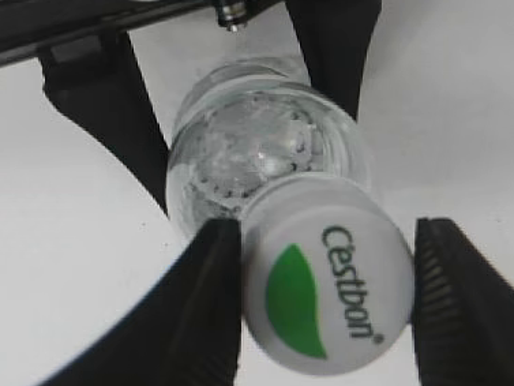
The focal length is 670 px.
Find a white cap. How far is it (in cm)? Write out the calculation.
Location: (329, 278)
Edge pixels: (327, 176), (330, 373)
Span in the image = √((330 − 327)² + (373 − 176)²) = 197 px
Real span ≈ 3.4 cm
Depth = focal length × real span ÷ span in the image = 670 × 3.4 ÷ 197 = 11.6 cm
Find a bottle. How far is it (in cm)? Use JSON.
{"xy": [269, 156], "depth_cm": 16.7}
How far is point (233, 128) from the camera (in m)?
0.169
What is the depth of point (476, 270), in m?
0.097
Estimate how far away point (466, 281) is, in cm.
9.3
